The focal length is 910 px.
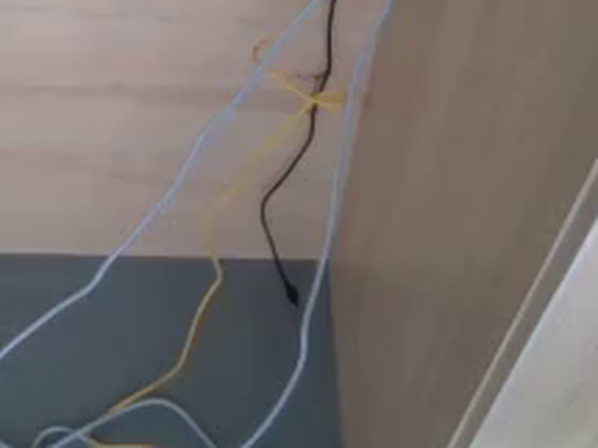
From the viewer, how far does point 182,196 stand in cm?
120.9

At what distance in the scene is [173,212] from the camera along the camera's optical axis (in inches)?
48.62

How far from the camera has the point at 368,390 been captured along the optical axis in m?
1.016

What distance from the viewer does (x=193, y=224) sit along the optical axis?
4.111 ft

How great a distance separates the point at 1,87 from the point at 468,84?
60.6cm

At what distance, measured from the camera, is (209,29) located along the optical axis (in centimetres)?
99.6

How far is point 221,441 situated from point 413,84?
0.553 meters

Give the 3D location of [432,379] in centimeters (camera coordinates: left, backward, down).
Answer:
(-10.7, -76.9, 12.4)

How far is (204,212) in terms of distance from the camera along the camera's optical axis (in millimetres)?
1237

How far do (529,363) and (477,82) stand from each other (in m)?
0.196

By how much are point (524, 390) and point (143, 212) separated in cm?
72.8

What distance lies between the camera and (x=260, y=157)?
45.45 inches

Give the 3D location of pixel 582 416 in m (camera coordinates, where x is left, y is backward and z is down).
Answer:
(-0.187, -0.639, 0.126)

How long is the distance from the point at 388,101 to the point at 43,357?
589 millimetres

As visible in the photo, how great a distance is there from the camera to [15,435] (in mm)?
1147

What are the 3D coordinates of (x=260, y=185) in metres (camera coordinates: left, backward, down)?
(0.049, -1.194, -0.051)

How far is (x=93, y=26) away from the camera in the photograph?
0.987 meters
